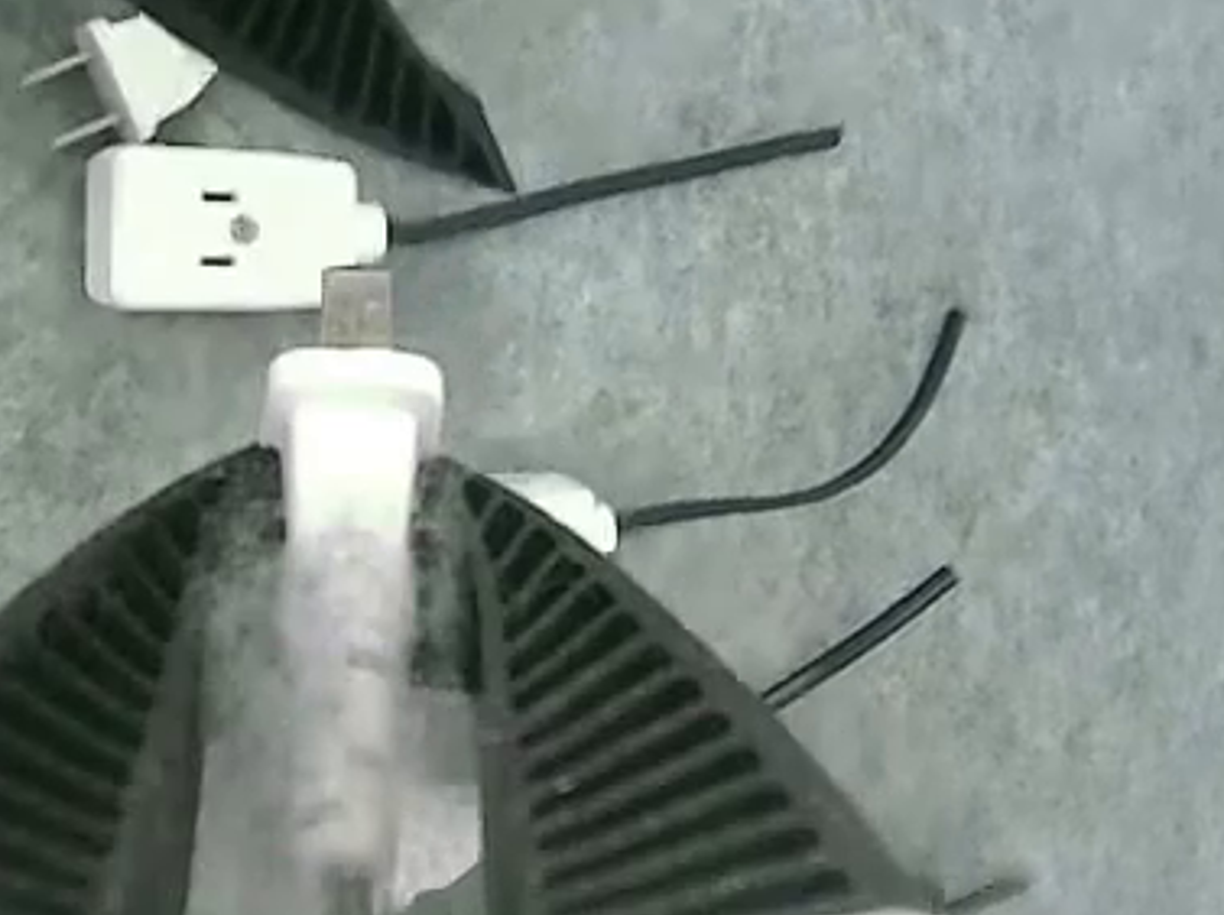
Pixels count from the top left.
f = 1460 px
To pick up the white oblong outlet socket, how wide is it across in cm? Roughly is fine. About 3cm.
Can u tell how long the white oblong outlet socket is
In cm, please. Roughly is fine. I'd say 6cm.
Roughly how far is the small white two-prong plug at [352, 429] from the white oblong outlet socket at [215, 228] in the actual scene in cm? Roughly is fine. Best guess: 15cm.
